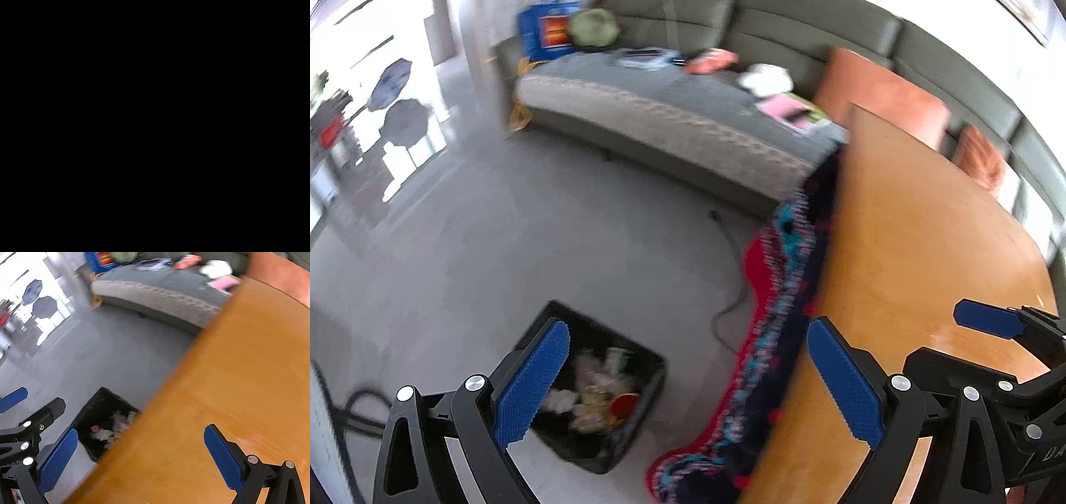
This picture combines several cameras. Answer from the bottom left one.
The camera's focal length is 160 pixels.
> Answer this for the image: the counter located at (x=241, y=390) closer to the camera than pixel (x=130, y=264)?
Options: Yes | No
Yes
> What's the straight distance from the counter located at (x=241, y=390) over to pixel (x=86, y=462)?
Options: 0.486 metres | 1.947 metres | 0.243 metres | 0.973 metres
0.973 metres
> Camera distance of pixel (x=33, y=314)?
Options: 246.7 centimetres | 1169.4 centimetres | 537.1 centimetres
246.7 centimetres
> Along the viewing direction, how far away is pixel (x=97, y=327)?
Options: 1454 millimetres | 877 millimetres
1454 millimetres
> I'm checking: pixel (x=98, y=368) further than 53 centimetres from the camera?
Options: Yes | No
Yes
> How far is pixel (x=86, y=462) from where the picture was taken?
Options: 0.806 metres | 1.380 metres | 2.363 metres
0.806 metres
